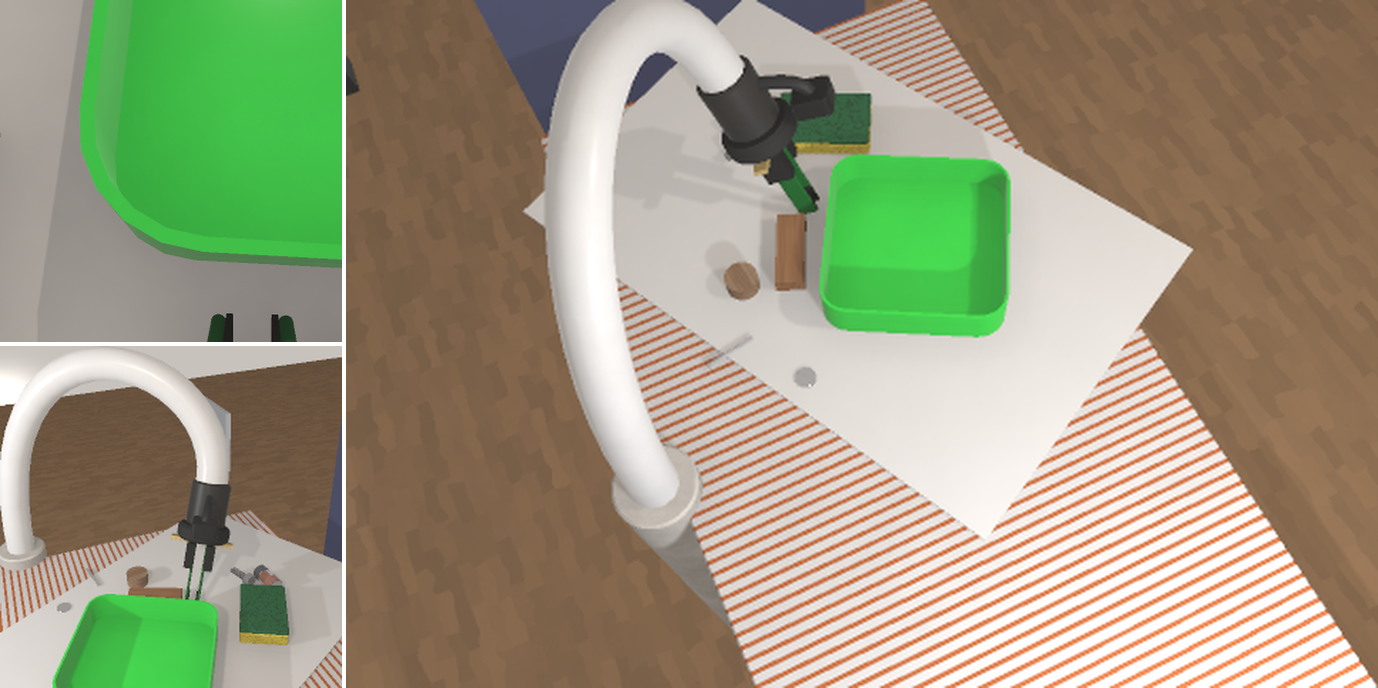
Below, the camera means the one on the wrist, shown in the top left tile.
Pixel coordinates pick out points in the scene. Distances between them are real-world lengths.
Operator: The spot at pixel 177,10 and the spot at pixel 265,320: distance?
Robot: 10.8 cm or so.
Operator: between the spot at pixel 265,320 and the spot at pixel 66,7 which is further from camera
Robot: The spot at pixel 66,7 is farther.
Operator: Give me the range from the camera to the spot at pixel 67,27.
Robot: Close to 17.2 cm.
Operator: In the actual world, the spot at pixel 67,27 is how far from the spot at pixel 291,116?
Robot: roughly 8.3 cm
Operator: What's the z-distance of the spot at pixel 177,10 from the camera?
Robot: Looks like 17.0 cm.
